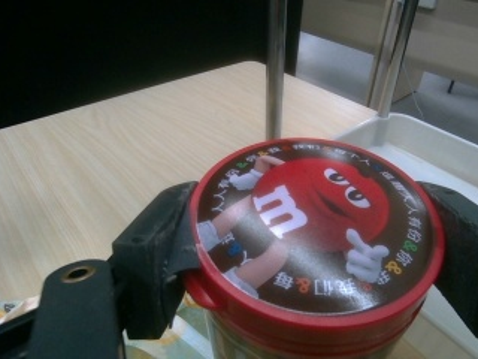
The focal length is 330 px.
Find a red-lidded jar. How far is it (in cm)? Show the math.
Location: (318, 232)
Endpoints: (197, 249), (442, 249)
Size in pixels = 442 − 197 = 245 px
Physical size ≈ 5.7 cm
Depth = focal length × physical size ÷ size in pixels = 330 × 5.7 ÷ 245 = 7.7 cm
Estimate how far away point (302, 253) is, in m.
0.071
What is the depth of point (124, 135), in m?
0.443
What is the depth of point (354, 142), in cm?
34.9
